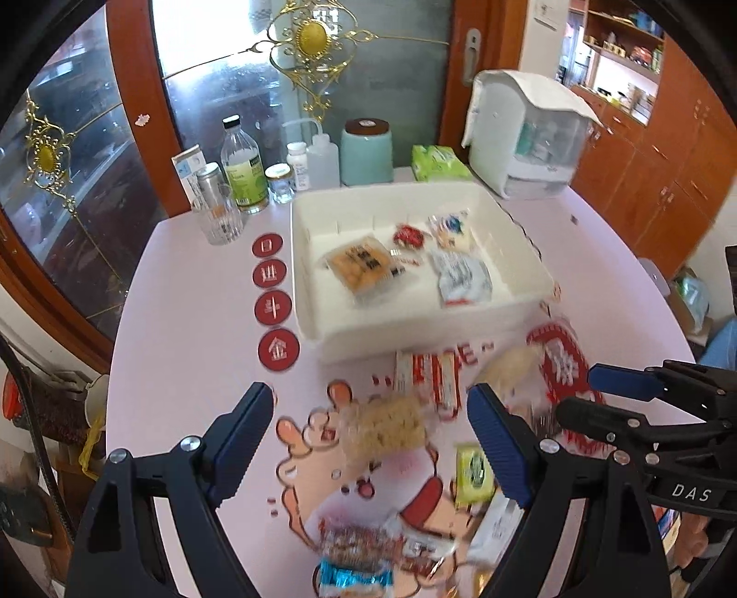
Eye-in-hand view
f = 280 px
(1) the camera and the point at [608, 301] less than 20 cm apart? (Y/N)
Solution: N
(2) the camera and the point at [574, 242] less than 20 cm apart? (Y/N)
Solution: N
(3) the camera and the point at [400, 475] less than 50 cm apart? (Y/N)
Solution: Y
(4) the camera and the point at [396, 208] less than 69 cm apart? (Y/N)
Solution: Y
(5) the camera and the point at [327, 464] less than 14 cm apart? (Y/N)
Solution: N
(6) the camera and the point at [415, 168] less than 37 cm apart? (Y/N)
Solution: N
